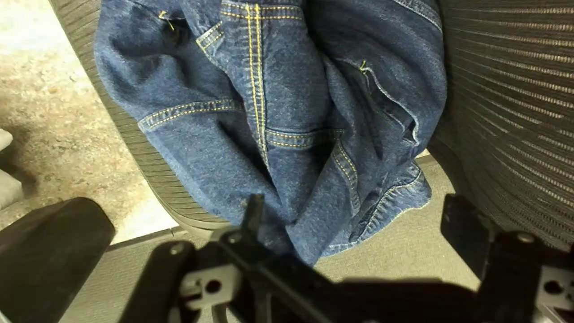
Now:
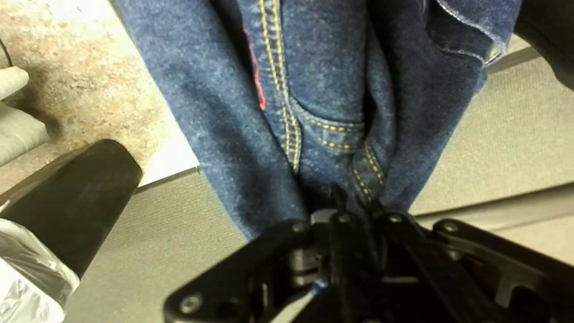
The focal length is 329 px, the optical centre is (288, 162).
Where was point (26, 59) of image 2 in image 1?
[11, 118]
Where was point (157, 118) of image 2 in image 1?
[136, 181]
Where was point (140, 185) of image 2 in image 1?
[112, 243]
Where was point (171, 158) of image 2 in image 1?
[146, 218]
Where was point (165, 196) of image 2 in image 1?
[136, 255]
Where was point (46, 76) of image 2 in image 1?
[29, 135]
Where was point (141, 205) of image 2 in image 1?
[110, 263]
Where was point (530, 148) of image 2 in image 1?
hidden
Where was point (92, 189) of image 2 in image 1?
[61, 252]
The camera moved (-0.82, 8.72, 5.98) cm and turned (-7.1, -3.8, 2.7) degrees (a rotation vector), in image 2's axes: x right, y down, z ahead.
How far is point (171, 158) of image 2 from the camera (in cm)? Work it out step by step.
In image 1: (146, 218)
Lens distortion: small
With the camera's turn undone = (146, 218) rotated by (7.1, 3.8, -2.7) degrees = (175, 182)
Parallax in y = 182 - 158 = 24 px
Pixels from centre = 182 - 162 = 20 px
Depth = (focal length * move down - pixels from centre * move ahead) / parallax = (329 * 8.72 - 20 * 5.98) / 24 = (2868.88 - 119.6) / 24 = 2749.28 / 24 = 114.6 cm
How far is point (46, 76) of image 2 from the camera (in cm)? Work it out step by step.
In image 1: (29, 135)
Lens distortion: small
With the camera's turn undone = (29, 135) rotated by (7.1, 3.8, -2.7) degrees = (57, 107)
Parallax in y = 107 - 76 = 31 px
Pixels from centre = 107 - 162 = -55 px
Depth = (focal length * move down - pixels from centre * move ahead) / parallax = (329 * 8.72 - (-55) * 5.98) / 31 = (2868.88 - (-328.9)) / 31 = 3197.78 / 31 = 103.2 cm
